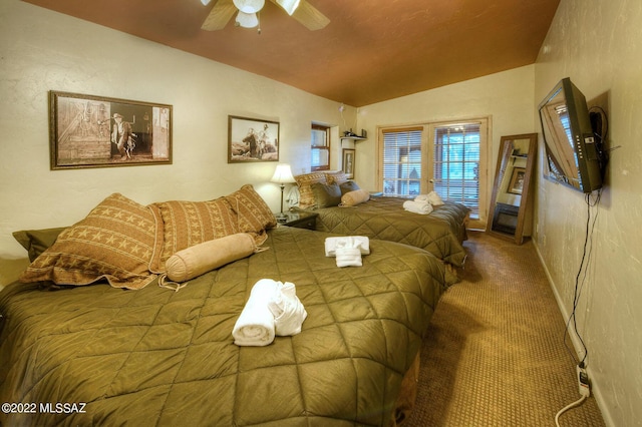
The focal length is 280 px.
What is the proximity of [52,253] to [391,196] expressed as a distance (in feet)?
12.4

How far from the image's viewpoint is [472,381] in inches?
63.4

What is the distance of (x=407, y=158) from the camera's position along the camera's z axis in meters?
5.32

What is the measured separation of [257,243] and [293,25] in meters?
1.81

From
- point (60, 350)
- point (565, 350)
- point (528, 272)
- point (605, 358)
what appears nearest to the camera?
point (60, 350)

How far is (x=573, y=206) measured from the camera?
6.84 feet

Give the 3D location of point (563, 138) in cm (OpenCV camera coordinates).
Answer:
(147, -45, 172)

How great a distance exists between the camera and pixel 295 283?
1490 millimetres

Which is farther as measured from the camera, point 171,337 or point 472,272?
point 472,272

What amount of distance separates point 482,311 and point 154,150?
301 centimetres

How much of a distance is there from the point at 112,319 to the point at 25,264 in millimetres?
1170

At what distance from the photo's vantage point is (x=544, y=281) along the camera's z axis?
2920 millimetres

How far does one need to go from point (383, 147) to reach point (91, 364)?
5332 millimetres

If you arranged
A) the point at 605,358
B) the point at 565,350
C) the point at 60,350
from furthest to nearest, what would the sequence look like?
the point at 565,350, the point at 605,358, the point at 60,350

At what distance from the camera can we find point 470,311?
2.36 meters

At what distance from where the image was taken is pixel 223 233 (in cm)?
209

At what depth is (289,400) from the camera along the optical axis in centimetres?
77

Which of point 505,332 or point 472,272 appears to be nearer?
point 505,332

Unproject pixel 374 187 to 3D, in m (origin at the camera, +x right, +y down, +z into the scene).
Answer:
(1.07, -0.51, 5.66)

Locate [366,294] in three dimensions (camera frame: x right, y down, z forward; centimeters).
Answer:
(22, 38, 135)

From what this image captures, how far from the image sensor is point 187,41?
2.31m

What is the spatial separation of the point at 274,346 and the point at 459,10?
311 centimetres

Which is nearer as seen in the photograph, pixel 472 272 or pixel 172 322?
pixel 172 322
